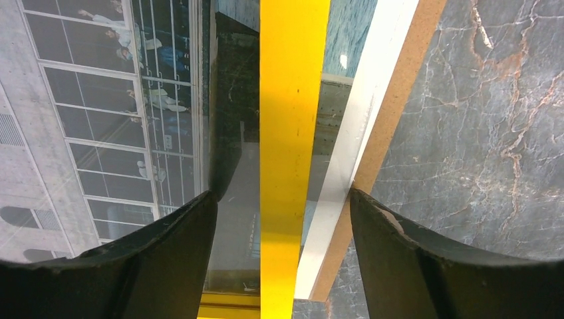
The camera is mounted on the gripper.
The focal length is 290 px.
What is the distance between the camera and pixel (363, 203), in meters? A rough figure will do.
It's 0.12 m away.

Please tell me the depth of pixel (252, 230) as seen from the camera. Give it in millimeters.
Around 172 mm.

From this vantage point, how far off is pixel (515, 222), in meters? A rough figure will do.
It's 0.17 m away.

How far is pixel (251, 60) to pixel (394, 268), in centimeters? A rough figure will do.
Around 9 cm.

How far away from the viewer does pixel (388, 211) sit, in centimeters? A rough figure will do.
That's 11 cm.

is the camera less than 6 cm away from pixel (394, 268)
No.

